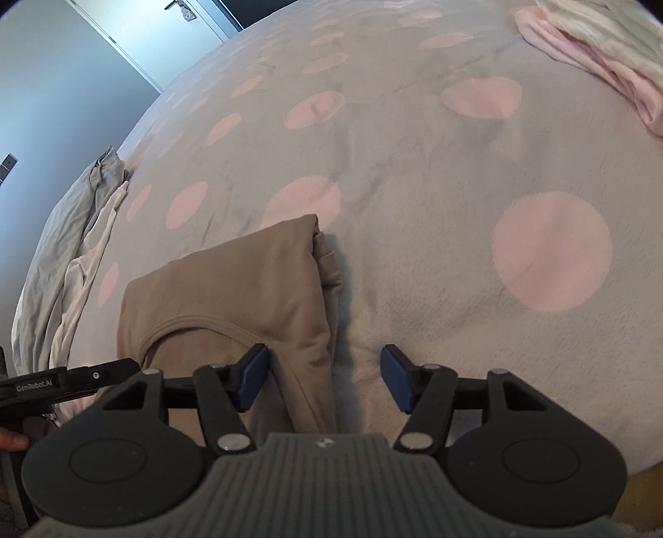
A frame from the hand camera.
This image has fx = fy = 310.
Prompt: How far is the spot at pixel (192, 94) from where the picture was taken in cm?
Response: 69.2

Prompt: The spot at pixel (153, 73) closer than 100 centimeters to the lens? Return a boolean.
Response: false

Prompt: What's nearer the camera in this picture, the spot at pixel (111, 184) or the spot at pixel (153, 241)?
Response: spot at pixel (153, 241)

